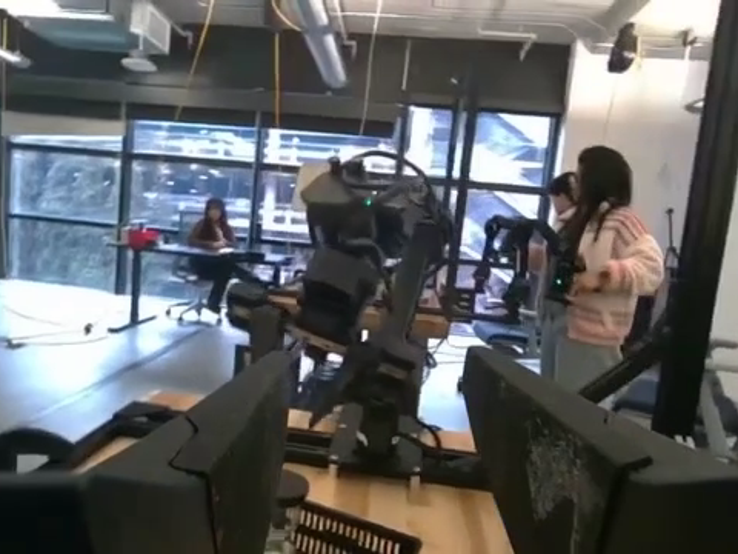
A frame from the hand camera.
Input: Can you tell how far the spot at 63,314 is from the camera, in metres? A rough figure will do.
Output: 4.45 metres
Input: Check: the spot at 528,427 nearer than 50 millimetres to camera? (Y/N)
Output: N
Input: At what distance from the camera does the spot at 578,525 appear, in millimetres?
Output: 67 millimetres
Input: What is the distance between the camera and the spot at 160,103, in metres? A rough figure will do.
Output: 4.42 metres
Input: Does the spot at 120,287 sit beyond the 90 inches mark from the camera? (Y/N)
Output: Y
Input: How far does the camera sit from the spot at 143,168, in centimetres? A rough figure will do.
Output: 450 centimetres
